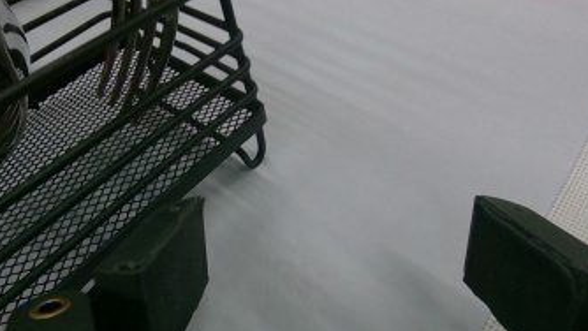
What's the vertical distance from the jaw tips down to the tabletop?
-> 18 mm.
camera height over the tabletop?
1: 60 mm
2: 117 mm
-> 2: 117 mm
